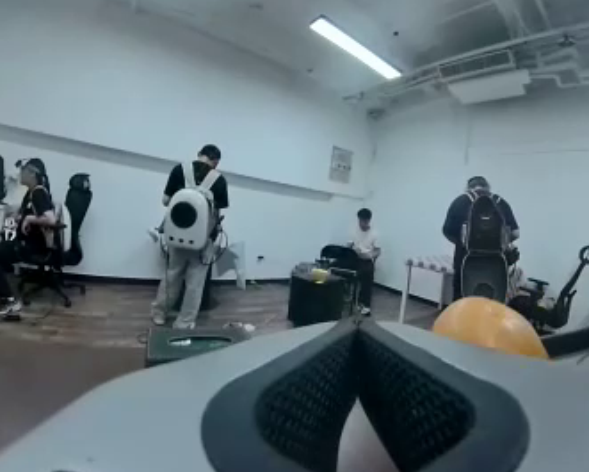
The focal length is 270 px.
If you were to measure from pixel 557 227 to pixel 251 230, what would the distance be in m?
4.061

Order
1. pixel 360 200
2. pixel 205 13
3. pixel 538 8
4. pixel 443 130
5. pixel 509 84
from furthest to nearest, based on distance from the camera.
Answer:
pixel 360 200 → pixel 443 130 → pixel 205 13 → pixel 509 84 → pixel 538 8

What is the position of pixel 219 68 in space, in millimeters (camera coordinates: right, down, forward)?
(-1108, -2210, 3251)

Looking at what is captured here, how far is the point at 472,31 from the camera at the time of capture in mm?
2199

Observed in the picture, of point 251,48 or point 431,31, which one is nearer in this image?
point 431,31

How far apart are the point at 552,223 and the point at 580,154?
0.931m

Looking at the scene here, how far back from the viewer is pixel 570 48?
1.415 m

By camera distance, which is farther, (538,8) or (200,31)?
(200,31)

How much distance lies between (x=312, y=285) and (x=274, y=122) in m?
2.466

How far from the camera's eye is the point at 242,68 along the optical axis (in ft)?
11.103

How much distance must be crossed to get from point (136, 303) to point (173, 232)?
4.150 feet

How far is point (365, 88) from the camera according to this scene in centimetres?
378.2

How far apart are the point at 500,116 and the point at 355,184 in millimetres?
2685

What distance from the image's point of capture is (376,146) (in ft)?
15.360

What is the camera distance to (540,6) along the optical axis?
138.5cm

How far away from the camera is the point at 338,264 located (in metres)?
3.422

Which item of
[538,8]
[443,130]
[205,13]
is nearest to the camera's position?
[538,8]

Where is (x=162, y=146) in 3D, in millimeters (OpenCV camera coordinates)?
(-1666, -1038, 3171)

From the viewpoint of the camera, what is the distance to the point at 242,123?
3.581 m

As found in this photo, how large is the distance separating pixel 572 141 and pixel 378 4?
9.574 feet

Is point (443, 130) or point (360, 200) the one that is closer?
point (443, 130)

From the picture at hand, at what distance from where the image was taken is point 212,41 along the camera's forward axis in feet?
10.185

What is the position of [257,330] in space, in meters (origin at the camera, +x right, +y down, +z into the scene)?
(-0.380, 0.932, 2.712)
